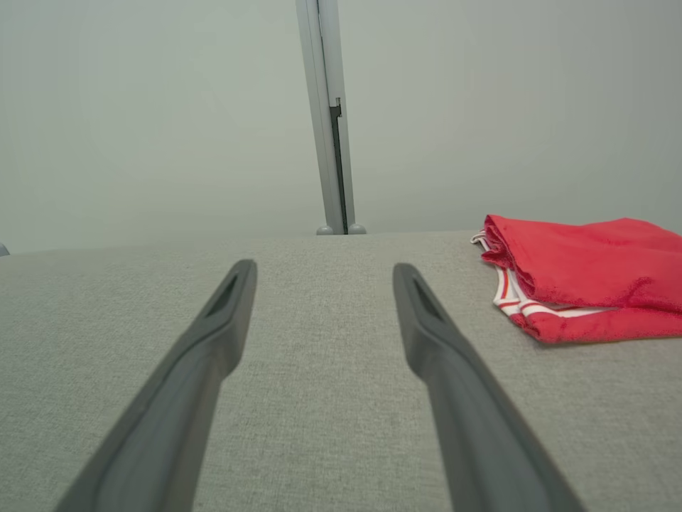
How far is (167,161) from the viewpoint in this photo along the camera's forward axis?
29.06 inches

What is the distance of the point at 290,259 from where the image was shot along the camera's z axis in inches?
16.09

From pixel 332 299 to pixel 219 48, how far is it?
1.809 ft

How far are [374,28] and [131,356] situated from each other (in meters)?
0.59

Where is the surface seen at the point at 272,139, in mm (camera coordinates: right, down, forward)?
(-138, -233, 685)

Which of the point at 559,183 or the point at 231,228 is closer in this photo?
the point at 559,183

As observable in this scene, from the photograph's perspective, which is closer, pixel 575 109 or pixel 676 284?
pixel 676 284

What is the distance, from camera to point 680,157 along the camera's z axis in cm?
59.9

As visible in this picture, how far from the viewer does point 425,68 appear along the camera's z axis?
588mm

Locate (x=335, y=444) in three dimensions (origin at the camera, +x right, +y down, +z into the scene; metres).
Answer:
(-0.003, 0.112, 0.206)

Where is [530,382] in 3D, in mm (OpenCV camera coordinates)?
(125, 83, 232)

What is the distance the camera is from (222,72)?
633mm

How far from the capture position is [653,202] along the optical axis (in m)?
0.64

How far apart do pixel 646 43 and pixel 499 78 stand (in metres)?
0.22

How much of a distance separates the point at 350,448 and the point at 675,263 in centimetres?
30.3

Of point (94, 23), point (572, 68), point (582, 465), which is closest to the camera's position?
point (582, 465)

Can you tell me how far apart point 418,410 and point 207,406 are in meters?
0.18

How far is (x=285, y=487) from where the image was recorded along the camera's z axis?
0.19 metres

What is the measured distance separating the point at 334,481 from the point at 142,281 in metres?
0.32

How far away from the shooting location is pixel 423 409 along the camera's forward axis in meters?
0.22

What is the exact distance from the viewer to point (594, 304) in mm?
269

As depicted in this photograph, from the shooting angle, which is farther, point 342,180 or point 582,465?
point 342,180

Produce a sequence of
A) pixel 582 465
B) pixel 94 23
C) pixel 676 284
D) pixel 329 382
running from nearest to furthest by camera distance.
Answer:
pixel 582 465
pixel 329 382
pixel 676 284
pixel 94 23
